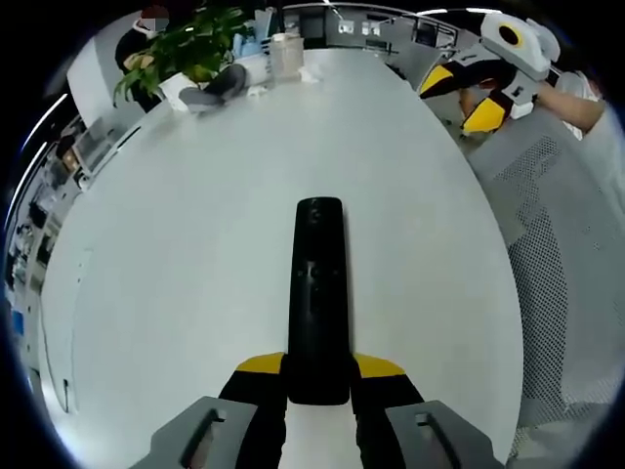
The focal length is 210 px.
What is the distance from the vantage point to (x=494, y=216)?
17.5 cm

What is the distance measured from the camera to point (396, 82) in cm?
38.0

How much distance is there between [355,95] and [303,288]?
0.39 metres

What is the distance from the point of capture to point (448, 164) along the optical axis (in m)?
0.21

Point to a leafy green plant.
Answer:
[181,49]

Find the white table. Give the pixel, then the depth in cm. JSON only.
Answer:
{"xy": [176, 264], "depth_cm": 16.1}

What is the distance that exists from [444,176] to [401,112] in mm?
168

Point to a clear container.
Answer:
(283, 54)

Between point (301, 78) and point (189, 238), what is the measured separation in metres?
0.44

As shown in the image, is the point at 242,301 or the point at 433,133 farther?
the point at 433,133

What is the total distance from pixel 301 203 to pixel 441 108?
2179 millimetres

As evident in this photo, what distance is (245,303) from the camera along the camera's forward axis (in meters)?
0.14

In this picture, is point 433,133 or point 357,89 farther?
point 357,89

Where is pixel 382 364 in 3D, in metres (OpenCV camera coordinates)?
(0.029, 0.058, 0.091)

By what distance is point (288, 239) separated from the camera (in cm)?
16.8

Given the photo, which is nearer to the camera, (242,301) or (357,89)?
(242,301)

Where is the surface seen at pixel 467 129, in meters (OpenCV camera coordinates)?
(0.144, -0.122, 0.145)

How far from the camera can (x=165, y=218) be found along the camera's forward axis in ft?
0.62

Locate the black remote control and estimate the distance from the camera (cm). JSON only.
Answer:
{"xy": [318, 293], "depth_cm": 11.8}

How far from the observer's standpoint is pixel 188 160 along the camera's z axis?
23.9cm

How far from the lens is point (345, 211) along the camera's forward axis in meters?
0.18
